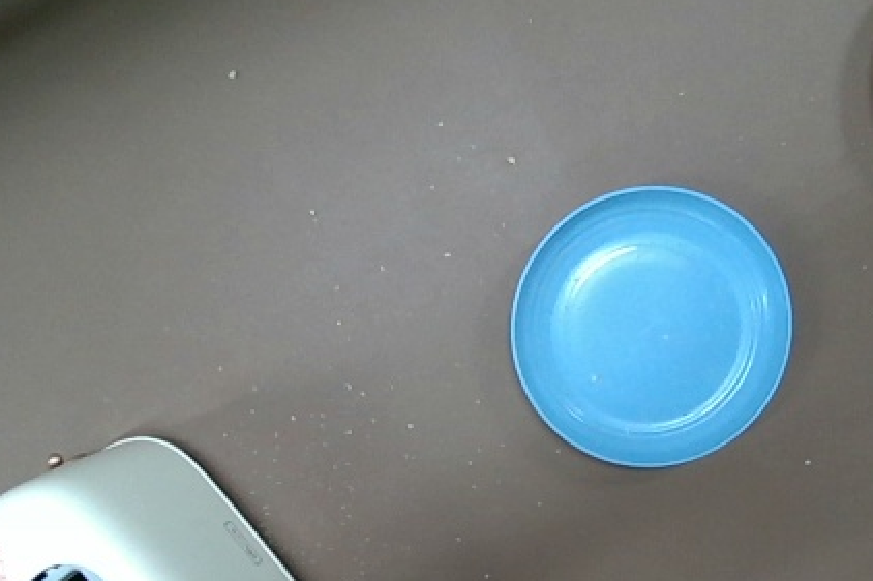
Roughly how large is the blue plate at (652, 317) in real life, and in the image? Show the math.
True size ≈ 19.7 cm
Edges: (651, 187), (651, 466)
Size in the image = 466 − 187 = 279 px
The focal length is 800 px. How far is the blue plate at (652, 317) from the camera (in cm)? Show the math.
Distance from the camera = focal length × true size ÷ size in the image = 800 × 19.7 ÷ 279 = 56.5 cm
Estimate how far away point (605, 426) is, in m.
0.586
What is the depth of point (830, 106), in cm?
56.8
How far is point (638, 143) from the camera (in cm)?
57.1
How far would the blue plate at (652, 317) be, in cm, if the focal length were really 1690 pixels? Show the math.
Distance from the camera = focal length × true size ÷ size in the image = 1690 × 19.7 ÷ 279 = 119.3 cm
